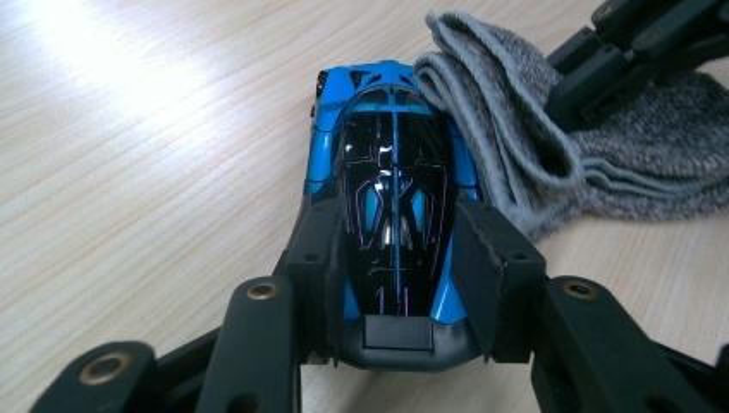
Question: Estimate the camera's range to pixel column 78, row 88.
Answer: It's roughly 20.0 centimeters from the lens.

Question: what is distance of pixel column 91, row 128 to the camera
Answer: The camera is 18.2 centimeters from pixel column 91, row 128.

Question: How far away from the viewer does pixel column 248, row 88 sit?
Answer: Somewhere near 20.2 centimeters.

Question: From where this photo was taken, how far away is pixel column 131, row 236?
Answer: Close to 14.6 centimeters.

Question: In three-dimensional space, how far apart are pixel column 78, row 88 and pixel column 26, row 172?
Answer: Best guess: 6.1 centimeters.

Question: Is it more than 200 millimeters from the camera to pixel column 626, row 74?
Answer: No

